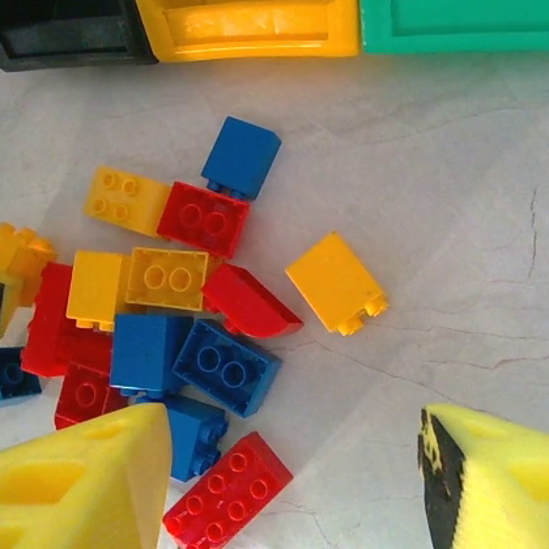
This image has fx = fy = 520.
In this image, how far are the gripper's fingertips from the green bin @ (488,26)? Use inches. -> Approximately 8.6 in.
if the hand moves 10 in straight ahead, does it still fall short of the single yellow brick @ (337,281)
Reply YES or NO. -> NO.
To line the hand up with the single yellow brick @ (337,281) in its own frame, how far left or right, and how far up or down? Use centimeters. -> The gripper should go 2.3 cm to the right and 5.5 cm down.
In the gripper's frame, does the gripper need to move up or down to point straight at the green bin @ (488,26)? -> In the tool frame, the vertical direction toward the green bin @ (488,26) is up.
